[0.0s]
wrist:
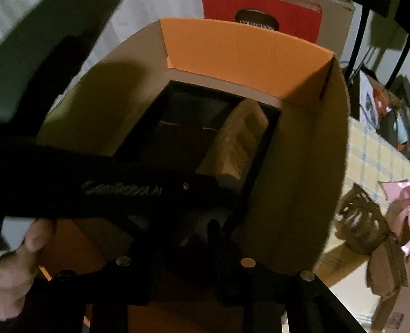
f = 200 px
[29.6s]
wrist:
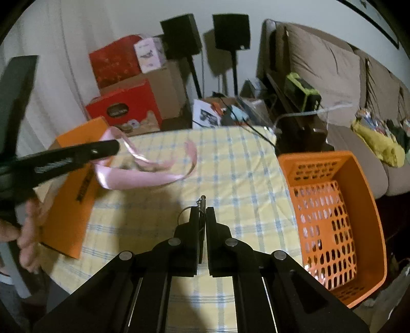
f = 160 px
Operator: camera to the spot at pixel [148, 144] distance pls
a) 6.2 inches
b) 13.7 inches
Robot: b) 13.7 inches
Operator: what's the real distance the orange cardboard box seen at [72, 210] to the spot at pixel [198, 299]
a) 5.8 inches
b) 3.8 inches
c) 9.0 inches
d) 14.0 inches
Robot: c) 9.0 inches
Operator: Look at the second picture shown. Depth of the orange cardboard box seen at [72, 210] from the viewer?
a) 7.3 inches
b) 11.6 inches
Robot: a) 7.3 inches
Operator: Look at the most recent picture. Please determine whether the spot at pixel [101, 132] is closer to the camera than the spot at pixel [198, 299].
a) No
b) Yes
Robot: a) No
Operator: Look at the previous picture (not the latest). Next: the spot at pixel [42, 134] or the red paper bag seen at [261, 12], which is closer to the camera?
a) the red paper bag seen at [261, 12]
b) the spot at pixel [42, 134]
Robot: b) the spot at pixel [42, 134]
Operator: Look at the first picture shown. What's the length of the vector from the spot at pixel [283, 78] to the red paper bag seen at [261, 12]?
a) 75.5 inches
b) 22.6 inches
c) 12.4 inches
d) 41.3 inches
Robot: c) 12.4 inches
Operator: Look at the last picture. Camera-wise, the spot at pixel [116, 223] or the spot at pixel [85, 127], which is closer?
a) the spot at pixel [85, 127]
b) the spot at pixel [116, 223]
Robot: b) the spot at pixel [116, 223]
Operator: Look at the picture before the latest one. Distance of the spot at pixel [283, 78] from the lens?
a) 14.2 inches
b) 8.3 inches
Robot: b) 8.3 inches
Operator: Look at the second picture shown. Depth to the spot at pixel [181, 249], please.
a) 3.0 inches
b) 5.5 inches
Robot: a) 3.0 inches
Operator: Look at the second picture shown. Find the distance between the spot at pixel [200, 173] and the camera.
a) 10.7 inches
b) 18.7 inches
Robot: a) 10.7 inches
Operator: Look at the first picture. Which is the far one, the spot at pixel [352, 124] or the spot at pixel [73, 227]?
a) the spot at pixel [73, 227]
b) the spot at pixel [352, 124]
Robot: b) the spot at pixel [352, 124]
